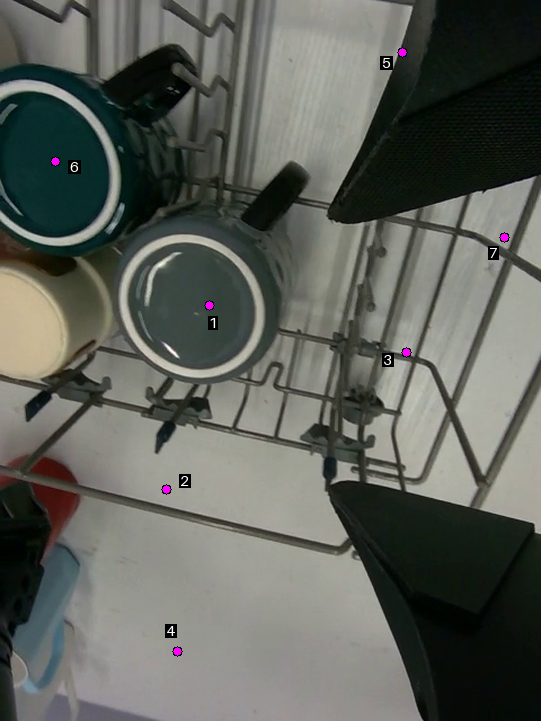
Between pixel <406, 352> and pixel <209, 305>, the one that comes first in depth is pixel <209, 305>.
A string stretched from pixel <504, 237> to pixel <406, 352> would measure 107 mm.
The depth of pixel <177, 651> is 540 mm.
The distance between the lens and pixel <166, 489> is 435 mm.
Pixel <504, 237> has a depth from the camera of 305 mm.
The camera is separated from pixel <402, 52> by 82 mm.
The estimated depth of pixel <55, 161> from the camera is 197 mm.
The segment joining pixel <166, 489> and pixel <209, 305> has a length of 285 mm.
